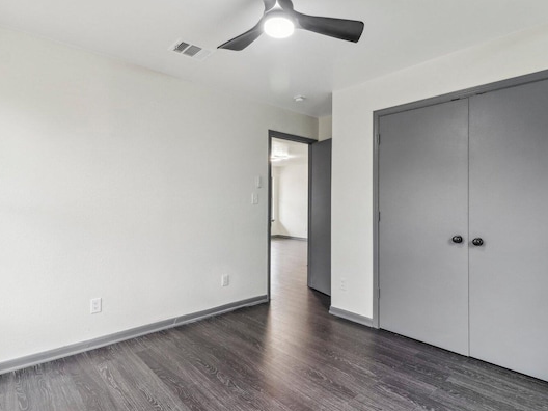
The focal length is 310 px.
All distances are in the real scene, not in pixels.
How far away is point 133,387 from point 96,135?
6.44ft

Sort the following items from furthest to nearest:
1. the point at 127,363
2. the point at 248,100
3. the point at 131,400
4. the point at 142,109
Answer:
the point at 248,100
the point at 142,109
the point at 127,363
the point at 131,400

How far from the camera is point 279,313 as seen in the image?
349cm

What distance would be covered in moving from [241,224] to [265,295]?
0.96 meters

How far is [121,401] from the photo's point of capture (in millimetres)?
1982

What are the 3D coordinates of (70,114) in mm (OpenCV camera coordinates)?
(-1617, -722, 2532)

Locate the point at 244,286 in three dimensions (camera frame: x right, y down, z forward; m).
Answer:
(-0.35, 0.96, 3.71)

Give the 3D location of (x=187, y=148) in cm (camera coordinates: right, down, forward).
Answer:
(-88, -58, 322)

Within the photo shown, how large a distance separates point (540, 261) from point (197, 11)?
113 inches

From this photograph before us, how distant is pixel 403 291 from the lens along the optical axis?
9.39 ft

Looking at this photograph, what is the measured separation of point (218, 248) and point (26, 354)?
1.76m

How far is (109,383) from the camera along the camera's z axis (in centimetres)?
217

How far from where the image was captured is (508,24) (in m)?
2.11

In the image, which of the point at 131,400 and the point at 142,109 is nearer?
the point at 131,400

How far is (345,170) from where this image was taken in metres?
3.34

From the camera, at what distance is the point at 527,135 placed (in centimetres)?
217

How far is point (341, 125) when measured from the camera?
337cm

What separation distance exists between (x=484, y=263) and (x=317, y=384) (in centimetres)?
156

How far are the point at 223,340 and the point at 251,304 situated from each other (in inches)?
37.9

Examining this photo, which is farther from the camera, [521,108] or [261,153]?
[261,153]

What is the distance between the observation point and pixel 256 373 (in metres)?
2.28

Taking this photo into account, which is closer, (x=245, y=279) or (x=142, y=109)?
(x=142, y=109)

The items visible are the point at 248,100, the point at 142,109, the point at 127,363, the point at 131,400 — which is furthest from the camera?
the point at 248,100
